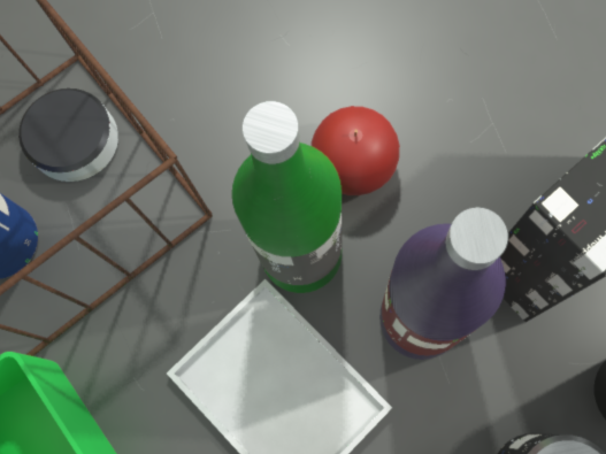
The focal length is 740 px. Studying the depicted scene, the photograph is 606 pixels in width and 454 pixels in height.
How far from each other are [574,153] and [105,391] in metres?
0.492

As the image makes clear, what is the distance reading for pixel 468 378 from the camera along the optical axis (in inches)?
25.65

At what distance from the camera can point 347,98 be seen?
72.9 centimetres

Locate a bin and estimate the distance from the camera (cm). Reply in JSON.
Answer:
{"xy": [25, 439], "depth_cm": 65.7}

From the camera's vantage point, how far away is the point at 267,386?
2.156 ft

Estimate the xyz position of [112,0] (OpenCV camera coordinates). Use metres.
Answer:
(-0.197, -0.234, 0.772)

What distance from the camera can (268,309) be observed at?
675 mm

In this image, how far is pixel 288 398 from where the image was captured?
653 millimetres

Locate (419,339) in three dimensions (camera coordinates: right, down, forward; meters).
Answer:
(0.085, 0.082, 0.535)

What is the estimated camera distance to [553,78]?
0.723 meters

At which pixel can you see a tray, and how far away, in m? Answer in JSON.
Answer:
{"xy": [280, 393], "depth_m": 0.655}

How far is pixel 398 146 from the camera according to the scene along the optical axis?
66.0 centimetres

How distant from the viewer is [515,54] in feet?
2.401
